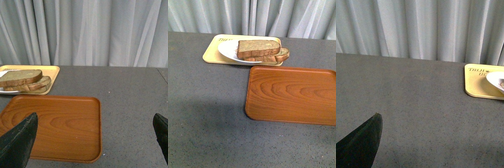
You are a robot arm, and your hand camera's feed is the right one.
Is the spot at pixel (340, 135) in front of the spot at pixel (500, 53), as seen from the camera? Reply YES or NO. YES
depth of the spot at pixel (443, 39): The image puts the spot at pixel (443, 39) at a depth of 27.4 inches.
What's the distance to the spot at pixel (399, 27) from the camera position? The camera is separated from the spot at pixel (399, 27) by 27.8 inches.
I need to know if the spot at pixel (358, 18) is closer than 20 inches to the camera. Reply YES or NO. NO
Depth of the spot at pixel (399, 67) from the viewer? Seen from the camera, the spot at pixel (399, 67) lies at a depth of 27.8 inches.
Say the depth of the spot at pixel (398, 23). In this image, the depth of the spot at pixel (398, 23) is roughly 27.5 inches.
